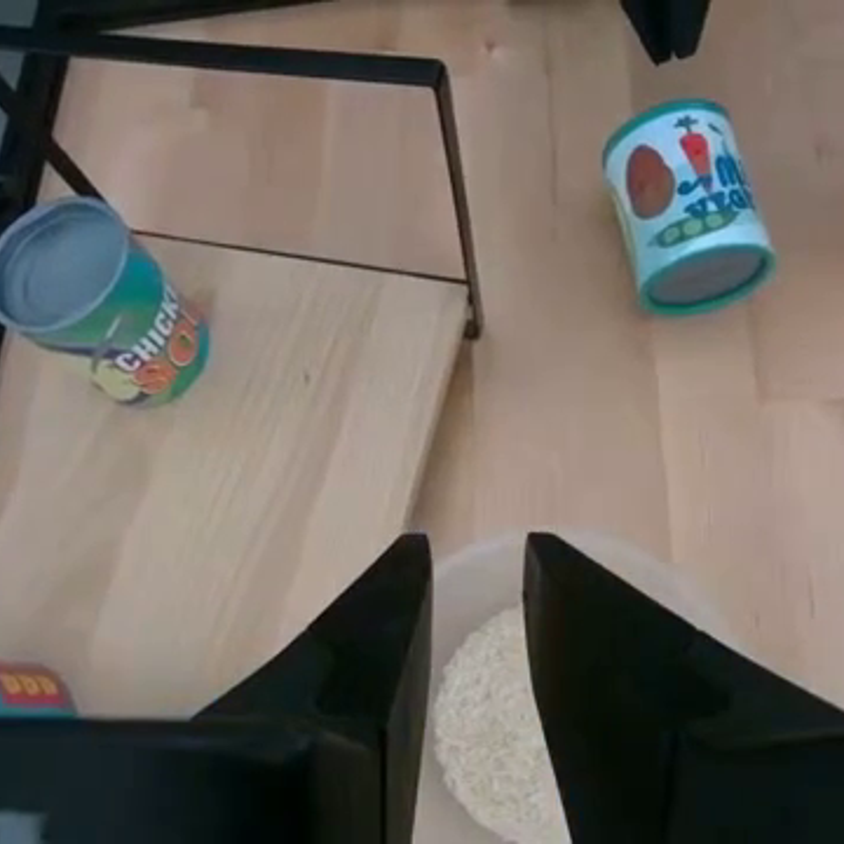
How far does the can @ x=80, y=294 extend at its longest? I'd say 10.2 cm.
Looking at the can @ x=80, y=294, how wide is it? Something like 5.5 cm.
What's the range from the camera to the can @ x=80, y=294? Estimated at 31.0 cm.
